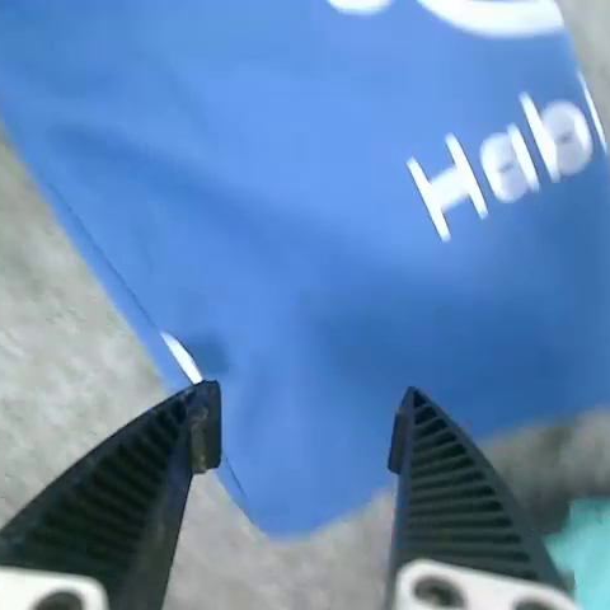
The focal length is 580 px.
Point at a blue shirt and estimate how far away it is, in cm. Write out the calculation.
Position in the image: (327, 191)
Opposite edges: (96, 275), (585, 83)
Apparent span = sqrt((585 - 96)**2 + (275 - 83)**2) = 525 px
Real span ~ 16.0 cm
Distance from the camera = focal length * real span / apparent span = 580 * 16.0 / 525 = 17.7 cm
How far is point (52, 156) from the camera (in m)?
0.172
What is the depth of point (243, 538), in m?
0.222
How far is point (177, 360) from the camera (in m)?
0.195
